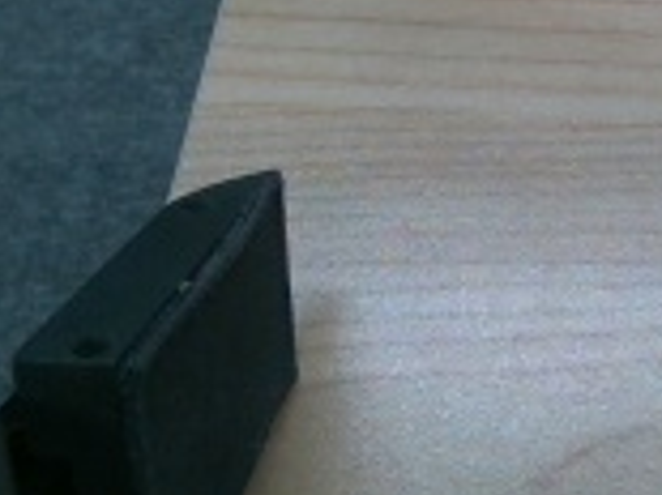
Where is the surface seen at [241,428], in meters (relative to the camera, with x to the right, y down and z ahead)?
(-0.007, 0.015, 0.084)

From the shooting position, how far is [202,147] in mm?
128

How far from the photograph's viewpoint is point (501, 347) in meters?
0.108

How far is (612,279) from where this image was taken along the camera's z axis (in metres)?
0.108

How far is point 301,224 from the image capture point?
4.73 inches

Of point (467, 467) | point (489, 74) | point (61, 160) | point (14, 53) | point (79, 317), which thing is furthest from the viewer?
point (14, 53)

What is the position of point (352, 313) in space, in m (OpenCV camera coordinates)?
(0.003, 0.008, 0.113)

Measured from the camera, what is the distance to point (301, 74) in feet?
0.426

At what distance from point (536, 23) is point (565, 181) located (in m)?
0.026

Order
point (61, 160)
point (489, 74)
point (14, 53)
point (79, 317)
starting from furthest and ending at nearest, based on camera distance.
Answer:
point (14, 53)
point (61, 160)
point (489, 74)
point (79, 317)

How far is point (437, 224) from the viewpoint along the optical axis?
0.381 feet

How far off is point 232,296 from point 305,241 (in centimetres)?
3.8

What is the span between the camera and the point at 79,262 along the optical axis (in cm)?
87.2

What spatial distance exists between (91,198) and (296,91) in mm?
796

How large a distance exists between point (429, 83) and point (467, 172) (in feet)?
0.049

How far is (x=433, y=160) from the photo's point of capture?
12.0 centimetres

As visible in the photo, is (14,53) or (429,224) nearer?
(429,224)

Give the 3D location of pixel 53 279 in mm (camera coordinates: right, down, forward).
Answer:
(-231, 25, 871)

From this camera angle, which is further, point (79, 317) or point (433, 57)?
point (433, 57)

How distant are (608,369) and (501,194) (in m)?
0.026

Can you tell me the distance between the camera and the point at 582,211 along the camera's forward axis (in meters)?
0.113

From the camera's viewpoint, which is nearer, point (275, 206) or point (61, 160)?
point (275, 206)
